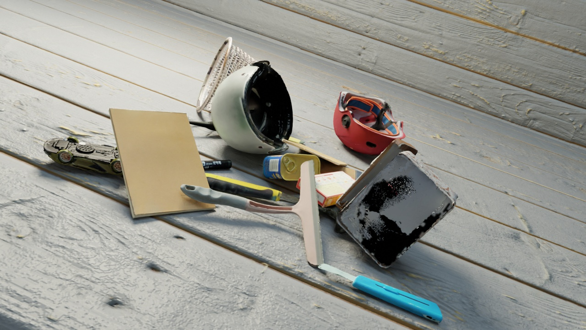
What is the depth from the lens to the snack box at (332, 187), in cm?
88.4
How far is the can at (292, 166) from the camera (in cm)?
92.4
